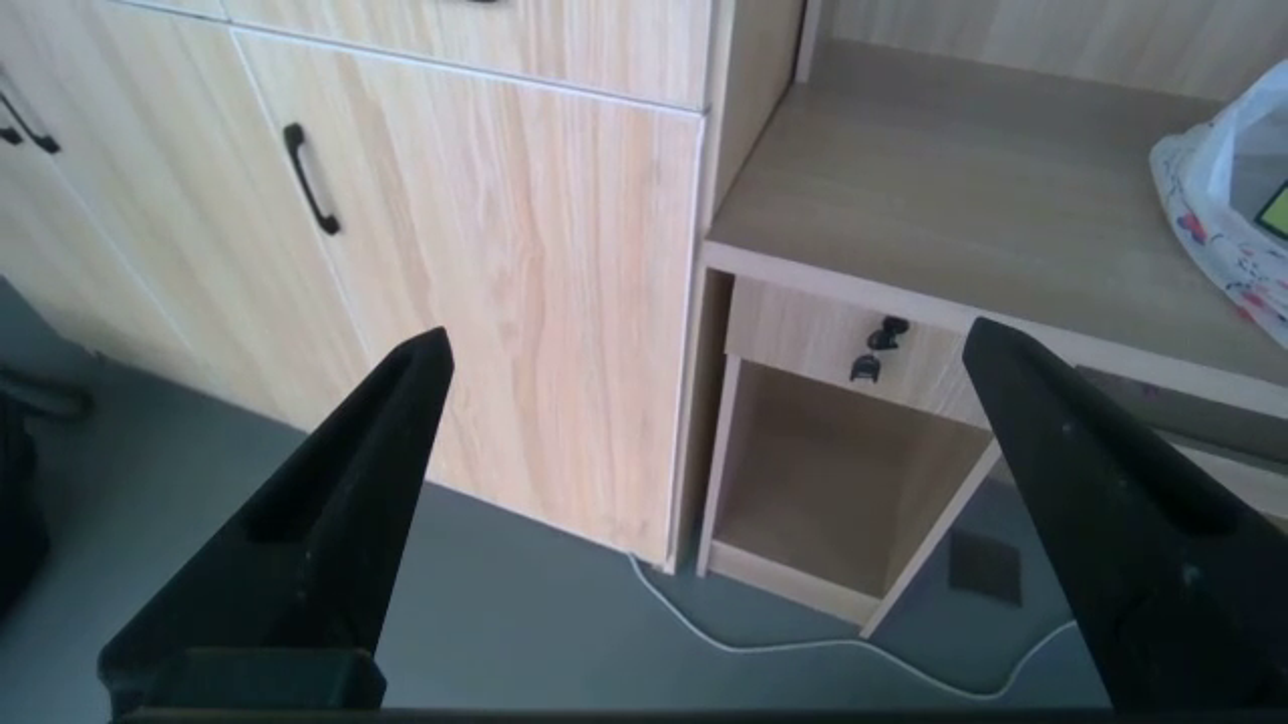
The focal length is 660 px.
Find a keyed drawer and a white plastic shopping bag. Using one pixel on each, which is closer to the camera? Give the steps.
Keyed drawer: pixel (801, 332), depth: about 60.5 cm
White plastic shopping bag: pixel (1218, 163), depth: about 53.3 cm
Depths: 53.3 < 60.5
Answer: white plastic shopping bag
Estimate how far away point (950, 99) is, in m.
0.717
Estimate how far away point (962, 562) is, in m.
1.095
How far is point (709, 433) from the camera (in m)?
0.858
